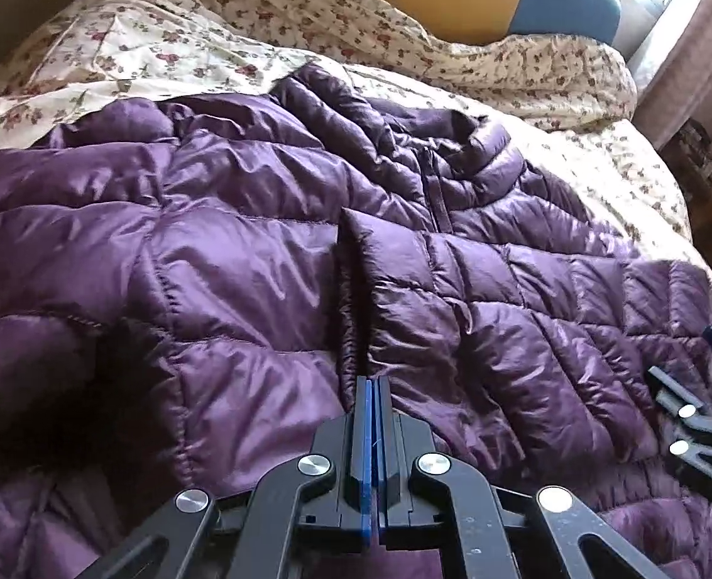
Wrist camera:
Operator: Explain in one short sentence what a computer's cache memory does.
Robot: Cache memory keeps frequently used data close to the processor so it can be reached quickly.
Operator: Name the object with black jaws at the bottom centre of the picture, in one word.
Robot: Gripper
Operator: Would you say pixel 138,294 lies more than 0.23 meters from where the camera is? (yes/no)
Robot: no
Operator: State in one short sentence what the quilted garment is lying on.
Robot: The quilted garment is lying on floral-patterned fabric.
Operator: Please report the distance between the lens and the floral quilt @ 131,36. Tell me briefly.
Robot: 0.33 meters, roughly.
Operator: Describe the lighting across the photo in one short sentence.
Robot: The light is uneven, with bright highlights in places and a deep shadow at the lower left.
Operator: In this picture, how far from the camera is the purple quilted puffer jacket @ 257,276? Answer in a sentence.
Robot: The depth is 0.13 meters.
